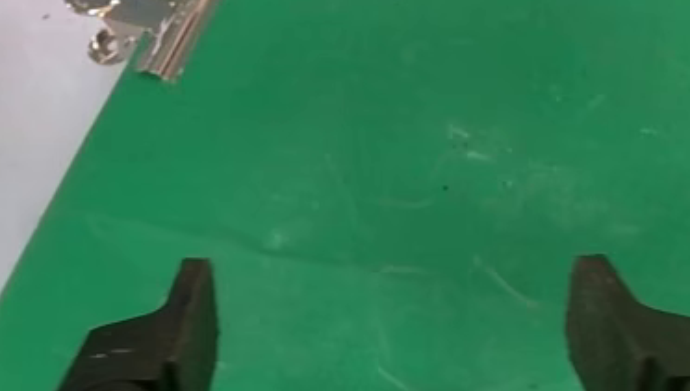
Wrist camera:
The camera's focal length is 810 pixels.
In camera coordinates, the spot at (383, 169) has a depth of 31.0 cm.
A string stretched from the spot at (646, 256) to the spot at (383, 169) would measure 10.0 cm.
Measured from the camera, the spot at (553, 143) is 31.4 cm away.
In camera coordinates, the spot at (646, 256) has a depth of 28.3 cm.
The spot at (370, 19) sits 35.8 cm from the camera.
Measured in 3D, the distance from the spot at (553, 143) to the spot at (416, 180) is 5.6 cm.
